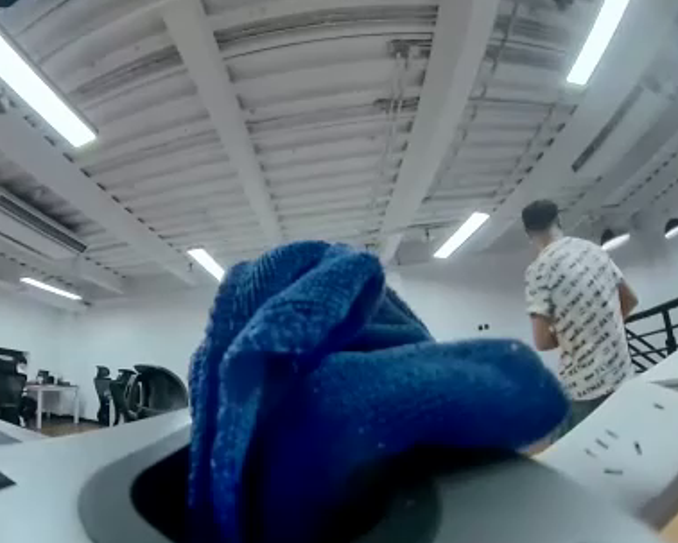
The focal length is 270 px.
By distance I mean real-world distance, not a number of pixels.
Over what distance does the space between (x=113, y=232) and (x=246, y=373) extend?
3382mm

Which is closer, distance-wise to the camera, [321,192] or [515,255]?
[321,192]

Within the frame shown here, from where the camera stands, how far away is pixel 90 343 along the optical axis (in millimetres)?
3433

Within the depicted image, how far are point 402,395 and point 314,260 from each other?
0.160 feet

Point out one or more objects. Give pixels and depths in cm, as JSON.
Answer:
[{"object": "cloth", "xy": [325, 382], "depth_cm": 7.1}]

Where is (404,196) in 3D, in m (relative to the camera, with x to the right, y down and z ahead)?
(0.699, -0.777, 2.835)

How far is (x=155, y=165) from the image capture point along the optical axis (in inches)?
78.45

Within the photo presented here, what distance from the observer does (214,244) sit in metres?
3.59

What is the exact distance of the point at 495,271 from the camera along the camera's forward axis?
167.53 inches

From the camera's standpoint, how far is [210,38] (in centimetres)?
111.2

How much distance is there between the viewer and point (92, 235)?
2.63 meters

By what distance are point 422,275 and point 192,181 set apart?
352.4 cm

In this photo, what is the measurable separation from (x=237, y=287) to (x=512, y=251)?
5123mm

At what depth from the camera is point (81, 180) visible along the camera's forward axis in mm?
1749

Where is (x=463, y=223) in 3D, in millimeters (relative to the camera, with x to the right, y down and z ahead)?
(1394, -520, 2991)

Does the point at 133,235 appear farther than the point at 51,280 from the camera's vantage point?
No

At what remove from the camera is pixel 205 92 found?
1322mm

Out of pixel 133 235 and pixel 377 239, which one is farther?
pixel 377 239
